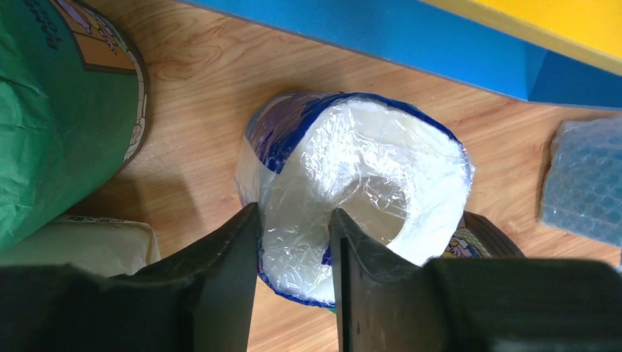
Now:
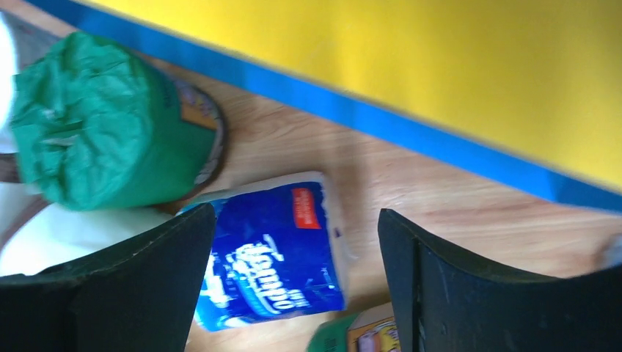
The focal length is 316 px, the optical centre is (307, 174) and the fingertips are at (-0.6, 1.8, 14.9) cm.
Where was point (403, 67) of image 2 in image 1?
out of view
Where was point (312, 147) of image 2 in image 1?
[276, 75]
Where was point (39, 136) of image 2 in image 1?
out of view
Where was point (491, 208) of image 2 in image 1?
[471, 116]
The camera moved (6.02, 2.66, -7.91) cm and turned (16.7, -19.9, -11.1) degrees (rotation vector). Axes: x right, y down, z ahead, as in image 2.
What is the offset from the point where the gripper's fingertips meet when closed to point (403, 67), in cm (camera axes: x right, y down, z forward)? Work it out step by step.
Match in image 1: out of view, so can't triangulate
Estimated depth ≈ 15.7 cm
Right of the camera = (x - centre x) × depth / focal length = (403 - 307) × 15.7 / 316 = 4.8 cm
Down from the camera = (y - centre y) × depth / focal length = (67 - 174) × 15.7 / 316 = -5.3 cm
Offset = (right, down, depth) - fingertips = (4.8, -5.3, 15.7) - (-0.6, 1.8, 14.9) = (5.4, -7.1, 0.8) cm
Between the fingers? no
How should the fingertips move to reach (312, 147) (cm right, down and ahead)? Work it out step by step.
Match in image 1: (276, 75)
Lens distortion: small
Corrected for the turn = (276, 75) rotated by (-16.7, 19.9, 11.1) degrees = (397, 176)
Shift in x = 397 - 312 = 85 px
Pixels from centre = 397 - 307 = 90 px
Depth = (focal length × move right - pixels from centre × move ahead) / shift = (316 × 6.02 - 90 × (-7.91)) / 85 = (1902.32 - (-711.9)) / 85 = 2614.22 / 85 = 30.8 cm
Right of the camera = (x - centre x) × depth / focal length = (312 - 307) × 30.8 / 316 = 0.5 cm
Down from the camera = (y - centre y) × depth / focal length = (147 - 174) × 30.8 / 316 = -2.6 cm
Offset = (right, down, depth) - fingertips = (0.5, -2.6, 30.8) - (-0.6, 1.8, 14.9) = (1.1, -4.4, 15.9) cm
Between the fingers? no
